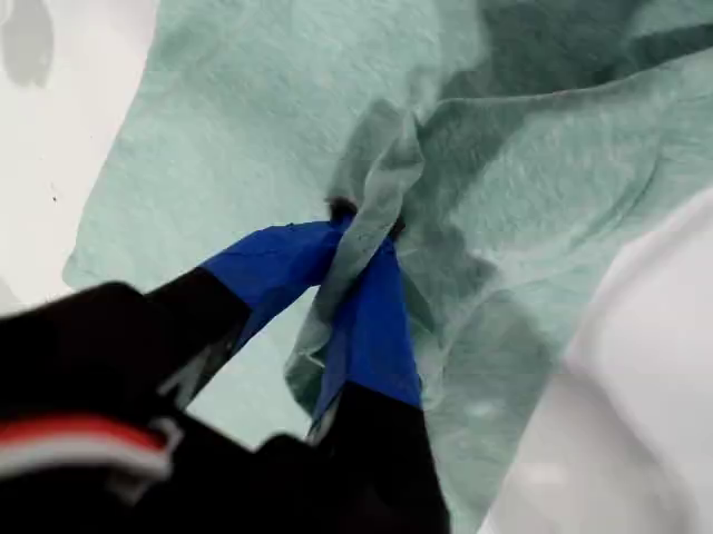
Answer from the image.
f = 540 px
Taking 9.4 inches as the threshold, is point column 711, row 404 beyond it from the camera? nope
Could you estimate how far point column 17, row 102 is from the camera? about 13.7 inches
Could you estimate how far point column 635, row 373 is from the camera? about 7.9 inches
